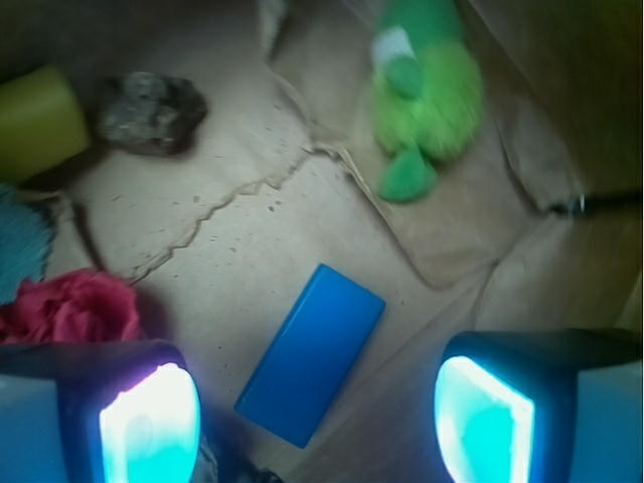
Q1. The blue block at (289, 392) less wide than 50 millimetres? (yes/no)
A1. Yes.

